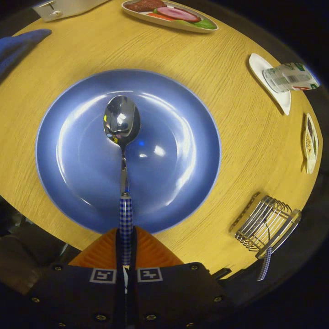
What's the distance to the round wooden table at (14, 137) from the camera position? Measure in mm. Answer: 127 mm
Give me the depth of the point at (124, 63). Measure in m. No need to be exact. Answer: 0.15 m
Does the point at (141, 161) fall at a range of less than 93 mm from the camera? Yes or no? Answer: no
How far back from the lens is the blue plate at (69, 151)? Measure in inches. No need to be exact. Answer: 6 in
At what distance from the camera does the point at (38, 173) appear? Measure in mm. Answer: 116 mm
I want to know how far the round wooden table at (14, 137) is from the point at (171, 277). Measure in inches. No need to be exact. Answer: 10 in
